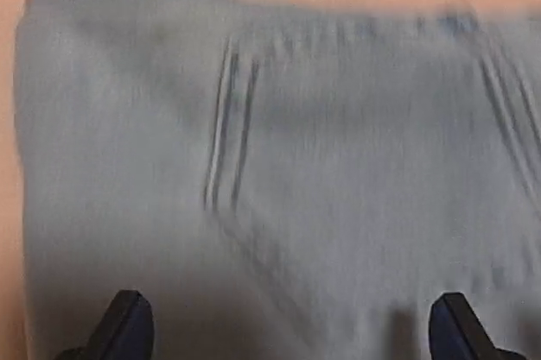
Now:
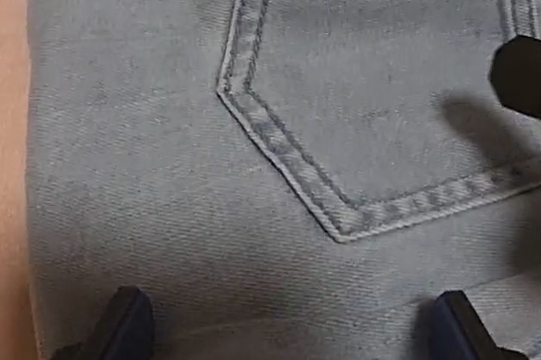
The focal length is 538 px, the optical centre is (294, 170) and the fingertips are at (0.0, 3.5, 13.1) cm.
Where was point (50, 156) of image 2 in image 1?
[46, 261]
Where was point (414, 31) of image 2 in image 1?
[400, 129]
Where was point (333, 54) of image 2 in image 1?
[319, 158]
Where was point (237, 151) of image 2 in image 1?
[226, 261]
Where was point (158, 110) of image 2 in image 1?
[148, 220]
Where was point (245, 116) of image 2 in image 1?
[233, 226]
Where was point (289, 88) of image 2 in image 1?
[277, 195]
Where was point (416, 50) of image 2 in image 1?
[403, 149]
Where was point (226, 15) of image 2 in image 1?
[210, 125]
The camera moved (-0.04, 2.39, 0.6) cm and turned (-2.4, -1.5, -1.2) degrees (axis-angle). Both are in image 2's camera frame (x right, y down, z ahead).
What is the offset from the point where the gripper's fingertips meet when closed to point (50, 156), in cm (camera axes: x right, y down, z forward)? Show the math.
Match in image 1: (46, 261)
Lens distortion: too large to triangulate
Estimated depth ≈ 12.7 cm
Right of the camera ≈ -6.2 cm
Down from the camera ≈ -0.3 cm
From the fingertips = (right, down, depth) - fingertips = (-6.2, -0.3, 12.7) - (0.0, 3.5, 13.1) = (-6.2, -3.8, -0.4) cm
Between the fingers? no
